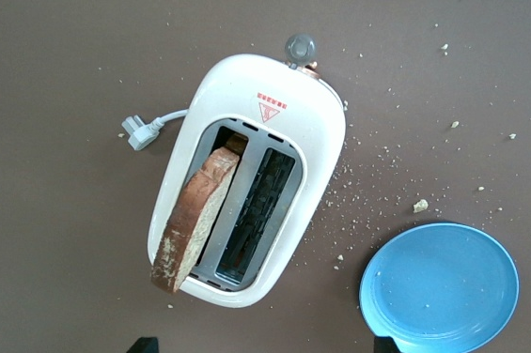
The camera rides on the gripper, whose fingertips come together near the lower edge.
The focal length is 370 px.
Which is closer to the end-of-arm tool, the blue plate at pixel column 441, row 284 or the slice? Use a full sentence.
Comparing distances from the fingertips to the blue plate and to the slice, the shorter one belongs to the slice.
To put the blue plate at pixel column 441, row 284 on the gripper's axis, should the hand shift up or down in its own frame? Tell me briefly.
Move the gripper down.
